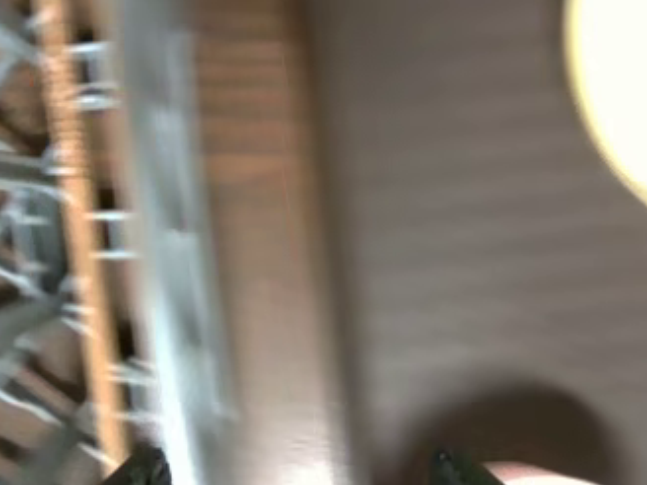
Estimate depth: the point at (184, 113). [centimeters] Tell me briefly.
The depth is 26.7 centimeters.

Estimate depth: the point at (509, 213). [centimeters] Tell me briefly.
The depth is 28.3 centimeters.

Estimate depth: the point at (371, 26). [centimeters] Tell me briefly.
The depth is 27.3 centimeters.

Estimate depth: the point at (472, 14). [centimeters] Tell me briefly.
The depth is 27.7 centimeters.

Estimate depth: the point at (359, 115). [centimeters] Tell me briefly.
The depth is 27.4 centimeters.

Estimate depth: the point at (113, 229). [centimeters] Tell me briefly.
The depth is 25.4 centimeters.

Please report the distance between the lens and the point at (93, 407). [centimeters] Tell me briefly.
Around 26.0 centimeters.

